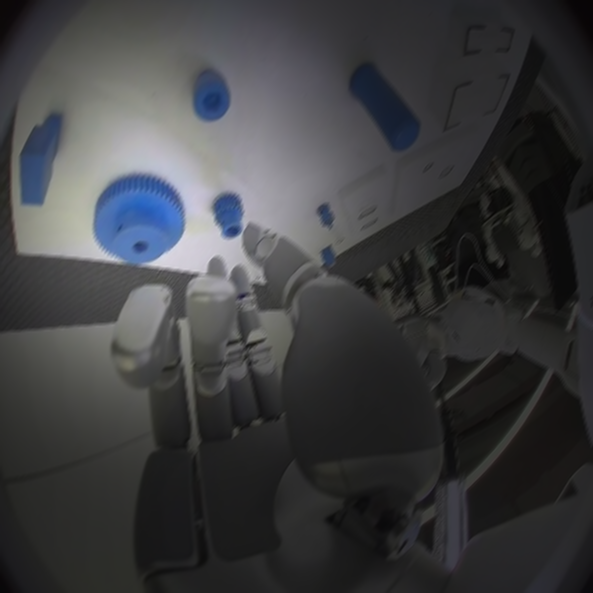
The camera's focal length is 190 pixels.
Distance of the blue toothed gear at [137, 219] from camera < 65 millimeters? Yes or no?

No.

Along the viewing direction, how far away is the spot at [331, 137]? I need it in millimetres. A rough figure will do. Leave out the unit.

108

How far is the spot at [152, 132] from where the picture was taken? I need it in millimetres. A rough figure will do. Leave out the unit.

63

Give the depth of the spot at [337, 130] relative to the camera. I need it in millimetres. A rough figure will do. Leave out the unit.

102

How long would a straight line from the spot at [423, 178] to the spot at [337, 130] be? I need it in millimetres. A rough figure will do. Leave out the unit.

162

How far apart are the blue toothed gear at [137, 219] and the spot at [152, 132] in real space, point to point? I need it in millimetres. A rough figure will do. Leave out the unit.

41

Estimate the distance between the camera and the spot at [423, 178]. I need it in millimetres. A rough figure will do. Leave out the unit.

188

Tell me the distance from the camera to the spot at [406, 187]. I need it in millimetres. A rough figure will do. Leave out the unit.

203

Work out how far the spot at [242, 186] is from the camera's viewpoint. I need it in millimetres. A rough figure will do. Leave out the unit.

126

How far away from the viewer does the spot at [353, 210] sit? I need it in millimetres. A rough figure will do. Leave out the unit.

213

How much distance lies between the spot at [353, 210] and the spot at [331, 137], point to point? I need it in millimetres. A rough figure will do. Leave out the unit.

115

